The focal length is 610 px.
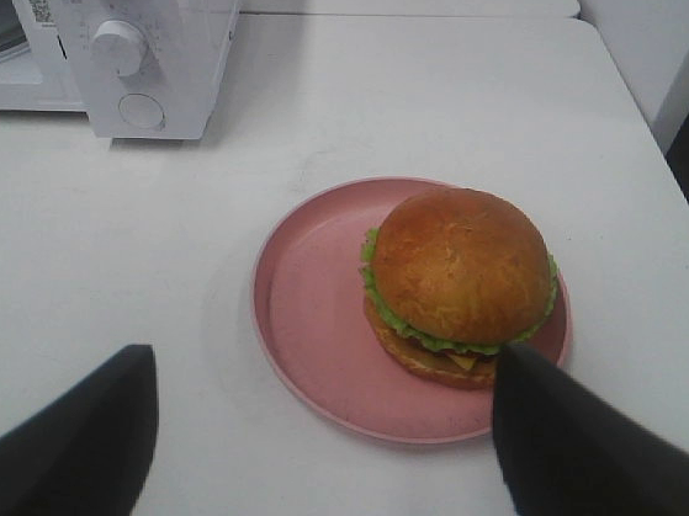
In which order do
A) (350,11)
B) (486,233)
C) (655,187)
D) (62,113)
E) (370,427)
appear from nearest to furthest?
1. (486,233)
2. (370,427)
3. (655,187)
4. (62,113)
5. (350,11)

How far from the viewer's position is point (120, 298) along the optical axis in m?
0.43

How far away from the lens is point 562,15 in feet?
2.28

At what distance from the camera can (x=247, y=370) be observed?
1.318 feet

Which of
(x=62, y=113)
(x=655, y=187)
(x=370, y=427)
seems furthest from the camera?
(x=62, y=113)

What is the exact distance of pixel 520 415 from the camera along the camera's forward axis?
11.1 cm

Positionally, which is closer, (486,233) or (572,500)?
(572,500)

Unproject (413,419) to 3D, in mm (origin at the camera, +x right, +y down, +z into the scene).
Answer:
(41, 96, 377)

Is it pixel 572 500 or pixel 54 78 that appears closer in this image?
pixel 572 500

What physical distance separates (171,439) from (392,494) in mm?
133

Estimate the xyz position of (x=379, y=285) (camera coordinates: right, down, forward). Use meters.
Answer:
(0.020, 0.016, 0.366)

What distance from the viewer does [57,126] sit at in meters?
0.55

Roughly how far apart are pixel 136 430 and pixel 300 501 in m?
0.27

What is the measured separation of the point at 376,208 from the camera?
479 millimetres

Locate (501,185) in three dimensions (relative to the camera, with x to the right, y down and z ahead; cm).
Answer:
(13.1, -6.1, 51.7)

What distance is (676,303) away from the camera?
1.457ft

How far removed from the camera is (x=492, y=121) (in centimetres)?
57.2

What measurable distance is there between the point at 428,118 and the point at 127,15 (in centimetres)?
27.7

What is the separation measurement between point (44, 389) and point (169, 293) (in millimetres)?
98

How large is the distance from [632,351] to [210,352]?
0.28 meters

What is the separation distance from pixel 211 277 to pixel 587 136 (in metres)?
0.36

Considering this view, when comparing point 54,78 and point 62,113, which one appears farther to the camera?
point 62,113

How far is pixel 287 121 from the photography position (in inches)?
22.29
